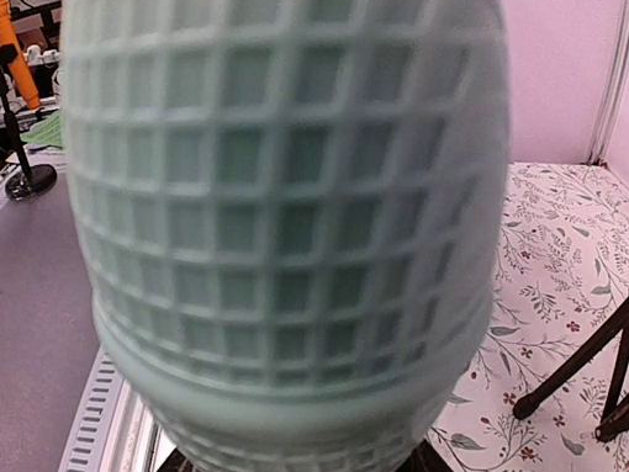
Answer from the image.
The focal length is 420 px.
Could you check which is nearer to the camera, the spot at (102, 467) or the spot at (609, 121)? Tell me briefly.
Should be the spot at (102, 467).
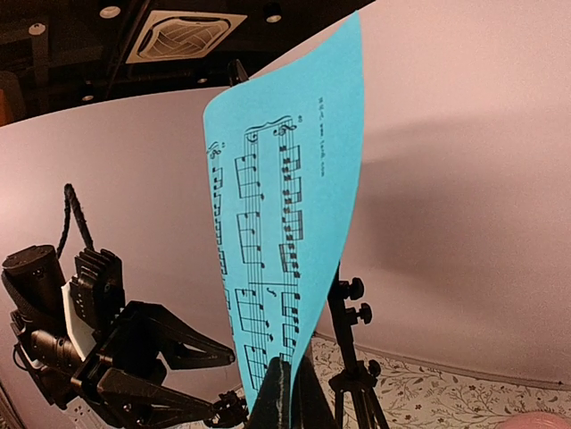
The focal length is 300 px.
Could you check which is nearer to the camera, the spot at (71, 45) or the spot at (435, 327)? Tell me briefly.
Should be the spot at (435, 327).
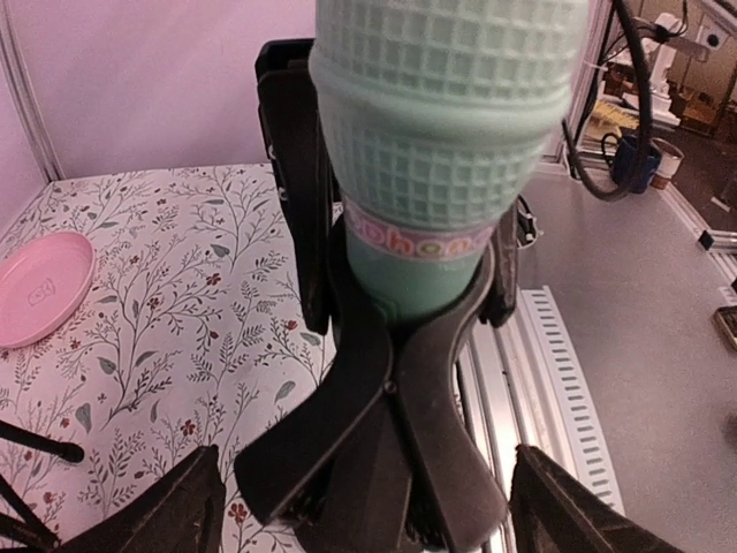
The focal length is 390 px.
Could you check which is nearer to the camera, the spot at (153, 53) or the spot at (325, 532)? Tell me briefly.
Should be the spot at (325, 532).
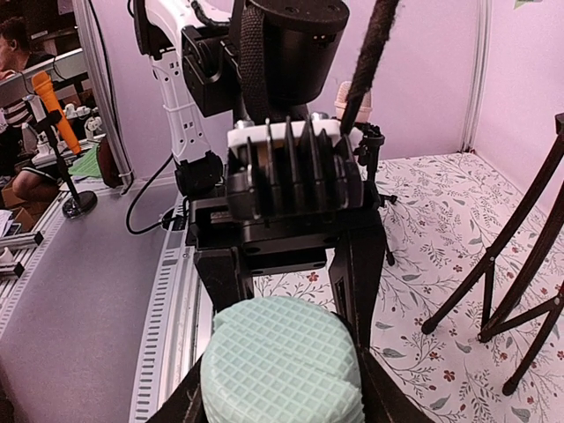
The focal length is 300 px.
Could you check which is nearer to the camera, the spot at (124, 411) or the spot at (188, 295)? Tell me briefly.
Should be the spot at (124, 411).
